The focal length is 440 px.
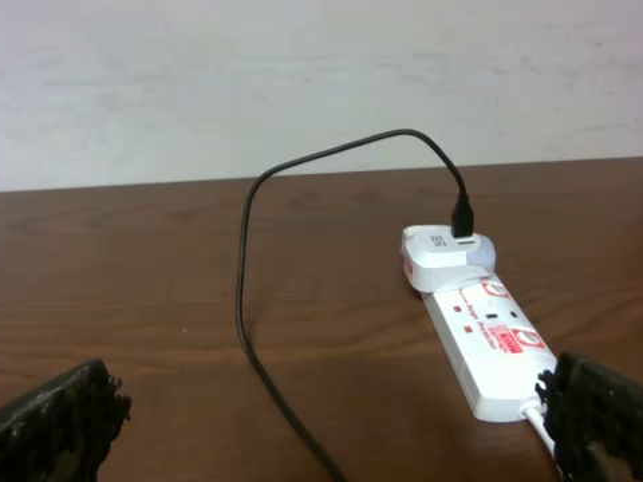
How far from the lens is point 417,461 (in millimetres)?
247

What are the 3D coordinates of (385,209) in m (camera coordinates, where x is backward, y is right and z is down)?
(-0.510, 0.074, -0.037)

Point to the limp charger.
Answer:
(241,255)

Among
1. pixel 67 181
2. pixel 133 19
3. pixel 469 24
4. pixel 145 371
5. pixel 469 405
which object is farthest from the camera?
pixel 67 181

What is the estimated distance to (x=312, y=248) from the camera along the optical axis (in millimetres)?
447

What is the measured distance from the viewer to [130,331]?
0.352 meters

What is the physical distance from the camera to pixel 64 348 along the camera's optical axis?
13.29 inches

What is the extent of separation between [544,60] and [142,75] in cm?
51.4

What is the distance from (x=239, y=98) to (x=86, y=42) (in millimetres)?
186

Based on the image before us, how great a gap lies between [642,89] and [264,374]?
63.6 cm

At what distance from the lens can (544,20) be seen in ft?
1.764

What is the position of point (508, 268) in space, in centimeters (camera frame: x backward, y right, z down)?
(-40.8, 17.6, 2.6)

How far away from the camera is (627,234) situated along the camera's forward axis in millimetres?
449

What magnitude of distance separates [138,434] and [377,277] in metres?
0.226

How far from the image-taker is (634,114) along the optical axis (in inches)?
23.89

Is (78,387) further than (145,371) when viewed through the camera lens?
No

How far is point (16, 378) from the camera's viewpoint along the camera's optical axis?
0.315 metres

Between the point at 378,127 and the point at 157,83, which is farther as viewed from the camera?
the point at 378,127
